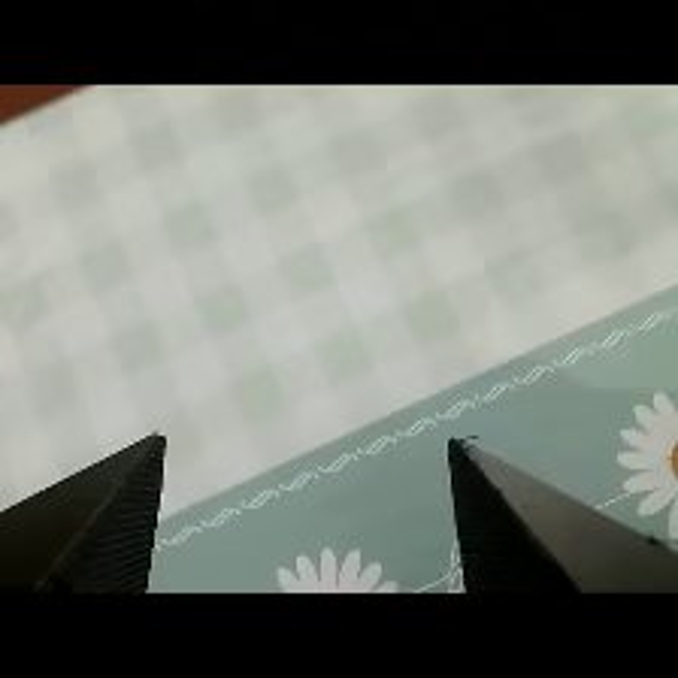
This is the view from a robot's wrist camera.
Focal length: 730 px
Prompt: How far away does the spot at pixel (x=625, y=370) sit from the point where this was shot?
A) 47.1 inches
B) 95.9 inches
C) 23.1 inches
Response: C

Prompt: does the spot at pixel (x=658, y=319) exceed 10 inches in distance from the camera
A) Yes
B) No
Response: A

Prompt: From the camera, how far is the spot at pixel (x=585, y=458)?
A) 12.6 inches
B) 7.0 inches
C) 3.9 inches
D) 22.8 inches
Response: D

